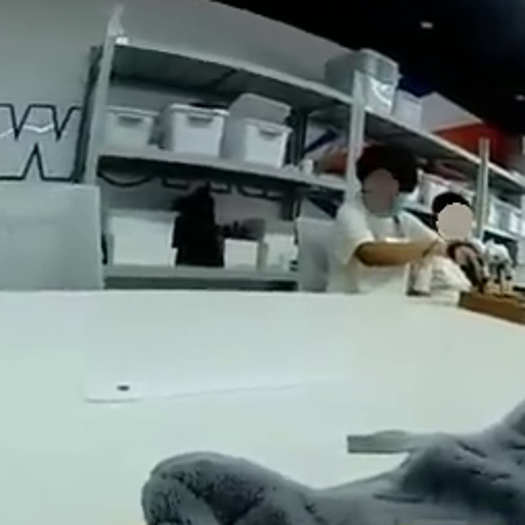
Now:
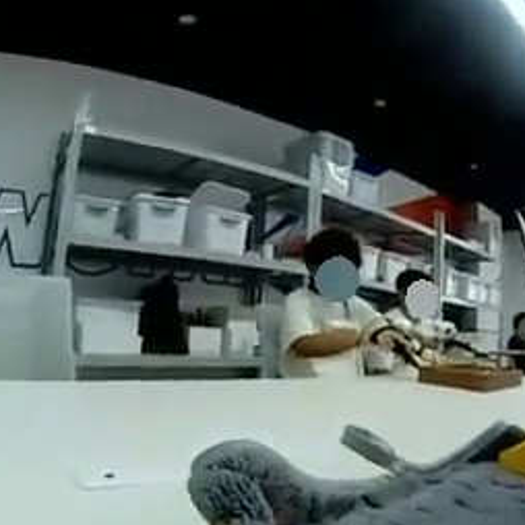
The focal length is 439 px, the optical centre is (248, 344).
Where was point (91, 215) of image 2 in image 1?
[124, 126]
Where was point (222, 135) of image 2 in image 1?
[261, 48]
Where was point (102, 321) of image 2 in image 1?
[134, 231]
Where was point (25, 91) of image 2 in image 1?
[54, 8]
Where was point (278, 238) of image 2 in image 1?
[317, 154]
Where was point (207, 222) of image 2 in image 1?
[246, 133]
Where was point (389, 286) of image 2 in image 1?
[427, 208]
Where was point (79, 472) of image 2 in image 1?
[90, 384]
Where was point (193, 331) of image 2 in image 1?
[228, 244]
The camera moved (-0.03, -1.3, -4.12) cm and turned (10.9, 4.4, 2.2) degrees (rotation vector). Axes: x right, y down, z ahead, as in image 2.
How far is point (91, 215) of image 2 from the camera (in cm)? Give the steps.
Match in image 1: (124, 126)
Lens distortion: too large to triangulate
Depth by eye ≈ 205.6 cm
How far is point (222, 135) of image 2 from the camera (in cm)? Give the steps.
Match in image 1: (261, 48)
Lens distortion: too large to triangulate
Depth by eye ≈ 290.9 cm
